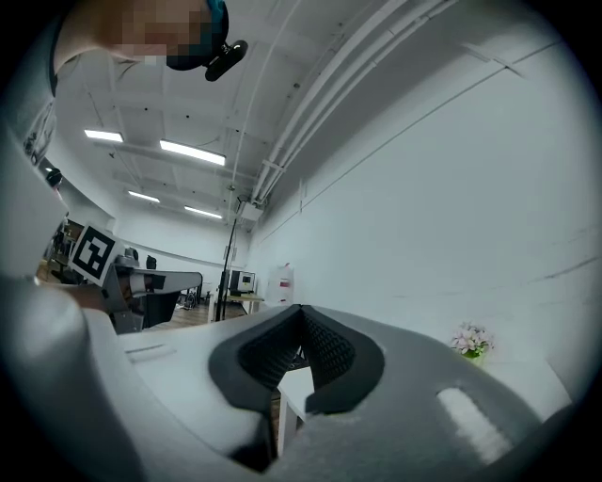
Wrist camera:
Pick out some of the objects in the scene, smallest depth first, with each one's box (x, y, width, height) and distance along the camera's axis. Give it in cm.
1. wooden desk: [208, 292, 56, 31], 223.9 cm
2. computer monitor: [230, 271, 25, 25], 273.2 cm

